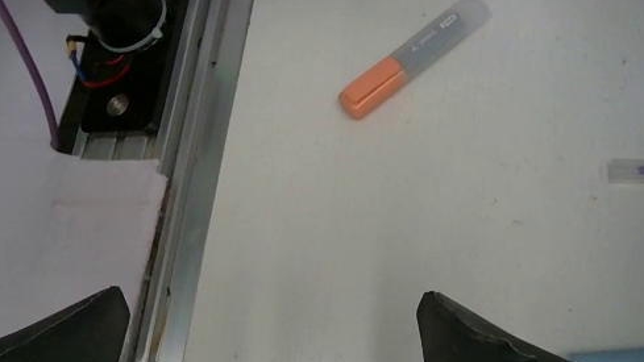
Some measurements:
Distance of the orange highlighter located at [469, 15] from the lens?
Approx. 0.355 metres
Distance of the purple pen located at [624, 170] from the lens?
Approx. 0.294 metres
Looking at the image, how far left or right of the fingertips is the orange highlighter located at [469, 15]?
Right by 0.127 metres
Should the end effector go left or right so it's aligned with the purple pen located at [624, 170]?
Right
